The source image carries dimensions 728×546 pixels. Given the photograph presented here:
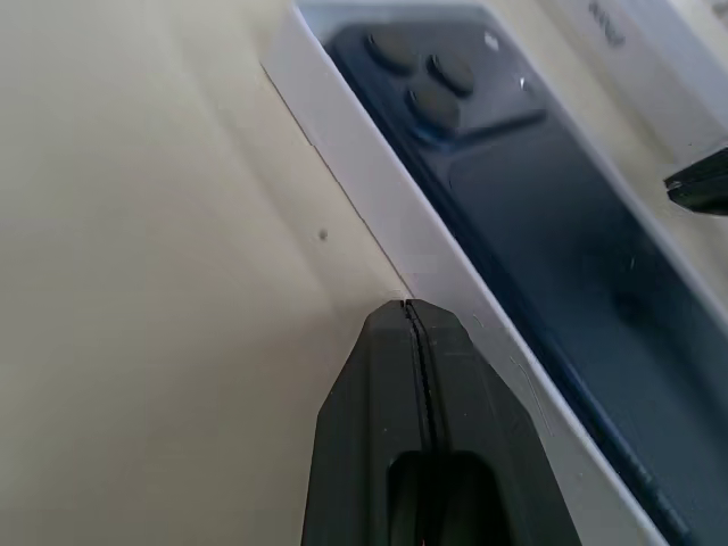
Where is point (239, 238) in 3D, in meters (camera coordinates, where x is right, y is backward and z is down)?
(-0.028, -0.100, -0.008)

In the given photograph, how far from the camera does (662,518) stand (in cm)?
8.5

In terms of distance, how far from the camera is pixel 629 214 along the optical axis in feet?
0.449

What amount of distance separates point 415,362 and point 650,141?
0.194m

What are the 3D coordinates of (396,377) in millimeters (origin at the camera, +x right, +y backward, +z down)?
(4, -66, 15)

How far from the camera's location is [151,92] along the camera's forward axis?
106mm

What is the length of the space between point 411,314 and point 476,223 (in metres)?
0.031

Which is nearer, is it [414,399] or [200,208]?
[414,399]

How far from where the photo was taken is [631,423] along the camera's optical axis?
3.63 inches

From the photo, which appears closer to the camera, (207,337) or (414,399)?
(414,399)

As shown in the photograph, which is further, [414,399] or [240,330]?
[240,330]

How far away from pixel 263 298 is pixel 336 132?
0.043 m

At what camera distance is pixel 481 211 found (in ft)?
0.343

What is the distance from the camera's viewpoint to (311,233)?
106mm

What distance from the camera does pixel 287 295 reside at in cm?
9.8

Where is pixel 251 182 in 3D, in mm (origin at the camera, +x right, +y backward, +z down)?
(-27, -106, -22)

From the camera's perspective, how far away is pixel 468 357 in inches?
2.74

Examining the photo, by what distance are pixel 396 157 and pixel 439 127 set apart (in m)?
0.019

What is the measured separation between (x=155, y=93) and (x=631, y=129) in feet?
0.631

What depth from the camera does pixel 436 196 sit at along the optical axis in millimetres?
101
